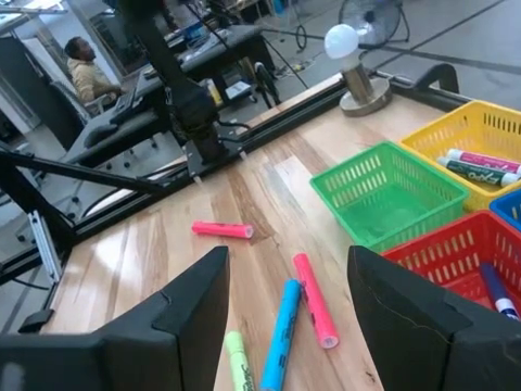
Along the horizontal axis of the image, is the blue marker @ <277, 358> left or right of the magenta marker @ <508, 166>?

Left.

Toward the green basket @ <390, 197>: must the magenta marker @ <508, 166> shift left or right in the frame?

Left.

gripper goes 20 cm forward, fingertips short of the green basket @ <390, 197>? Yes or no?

Yes.

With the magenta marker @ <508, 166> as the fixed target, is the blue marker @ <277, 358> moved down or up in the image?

Up.

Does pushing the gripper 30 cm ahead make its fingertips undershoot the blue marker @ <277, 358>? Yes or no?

No.

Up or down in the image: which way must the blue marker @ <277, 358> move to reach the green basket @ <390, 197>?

Up.

